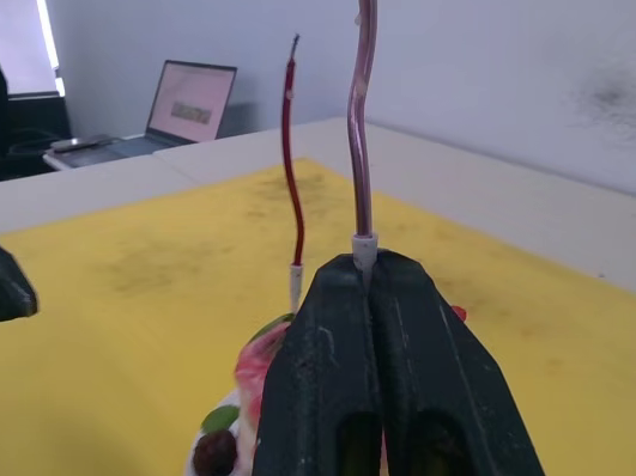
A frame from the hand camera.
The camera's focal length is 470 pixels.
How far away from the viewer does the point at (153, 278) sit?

Somewhere near 34.5 centimeters.

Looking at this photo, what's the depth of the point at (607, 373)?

The camera is 26.1 centimeters from the point at (607, 373).

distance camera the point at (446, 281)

About 34.6 centimeters.

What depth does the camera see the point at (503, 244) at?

Maybe 40.1 centimeters.

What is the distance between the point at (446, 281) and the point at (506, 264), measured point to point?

Straight line: 6.1 centimeters.

